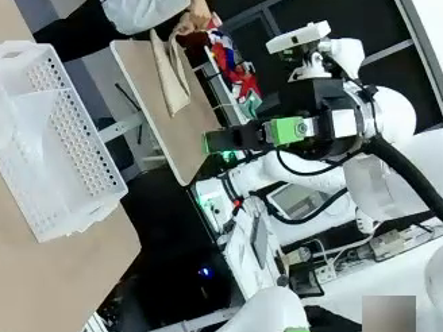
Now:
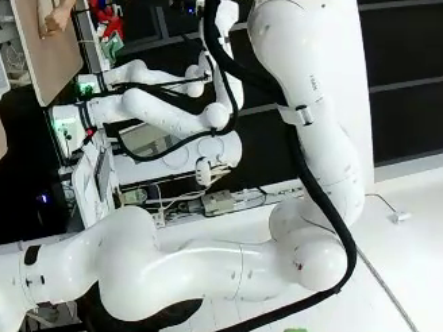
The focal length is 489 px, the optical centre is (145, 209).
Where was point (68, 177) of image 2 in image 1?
[223, 251]
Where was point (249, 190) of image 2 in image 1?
[415, 227]
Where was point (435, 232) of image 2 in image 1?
out of view
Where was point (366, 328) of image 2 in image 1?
out of view
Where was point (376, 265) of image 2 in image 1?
out of view
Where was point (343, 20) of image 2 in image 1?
out of view
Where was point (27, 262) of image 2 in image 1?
out of view
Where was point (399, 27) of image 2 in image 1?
out of view
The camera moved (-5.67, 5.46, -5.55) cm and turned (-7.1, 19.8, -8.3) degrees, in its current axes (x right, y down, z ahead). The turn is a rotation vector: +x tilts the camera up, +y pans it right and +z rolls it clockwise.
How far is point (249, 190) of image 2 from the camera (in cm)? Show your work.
Match in image 1: (415, 227)
Lens distortion: too large to triangulate
Depth by eye ≈ 510.4 cm
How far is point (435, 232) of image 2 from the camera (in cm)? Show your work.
Match in image 1: out of view, so can't triangulate
Depth by eye ≈ 355.9 cm
